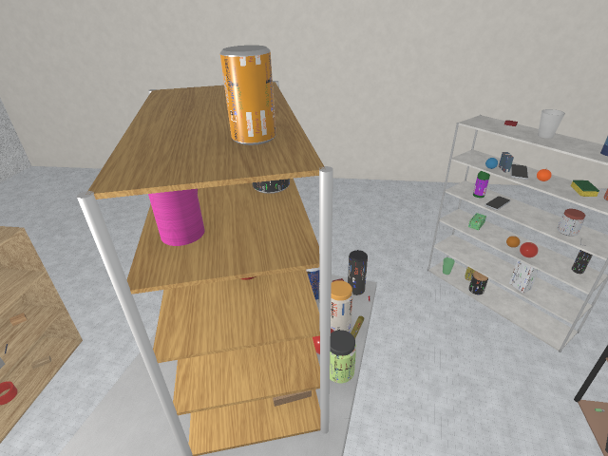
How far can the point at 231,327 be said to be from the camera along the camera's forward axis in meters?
0.63

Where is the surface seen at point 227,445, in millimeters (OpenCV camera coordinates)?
(-154, 437, 755)

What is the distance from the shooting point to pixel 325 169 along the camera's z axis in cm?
45.9

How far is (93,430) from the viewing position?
794mm

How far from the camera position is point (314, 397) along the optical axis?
0.84 m

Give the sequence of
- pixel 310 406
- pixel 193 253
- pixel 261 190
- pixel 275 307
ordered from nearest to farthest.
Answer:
pixel 193 253
pixel 275 307
pixel 261 190
pixel 310 406

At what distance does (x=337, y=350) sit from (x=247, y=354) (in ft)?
0.64

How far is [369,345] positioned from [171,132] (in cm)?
168.8

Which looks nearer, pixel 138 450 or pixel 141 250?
pixel 141 250

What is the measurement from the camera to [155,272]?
0.53 meters

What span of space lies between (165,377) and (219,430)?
206 millimetres

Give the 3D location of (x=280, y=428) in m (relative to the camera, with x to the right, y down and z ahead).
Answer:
(-0.048, 0.418, 0.779)

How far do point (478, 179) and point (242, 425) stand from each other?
5.813ft

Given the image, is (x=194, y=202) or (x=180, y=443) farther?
(x=180, y=443)

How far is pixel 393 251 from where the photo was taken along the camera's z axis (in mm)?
2667

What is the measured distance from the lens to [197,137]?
0.57 meters

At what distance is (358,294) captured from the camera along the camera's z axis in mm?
1109

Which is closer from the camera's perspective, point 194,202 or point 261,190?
point 194,202

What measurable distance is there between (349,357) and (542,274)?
2155mm

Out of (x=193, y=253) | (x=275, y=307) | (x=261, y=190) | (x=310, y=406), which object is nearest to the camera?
(x=193, y=253)

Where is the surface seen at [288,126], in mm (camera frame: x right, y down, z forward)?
(-25, -162, 599)

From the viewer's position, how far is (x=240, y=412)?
811 millimetres

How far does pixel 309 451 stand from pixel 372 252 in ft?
6.54
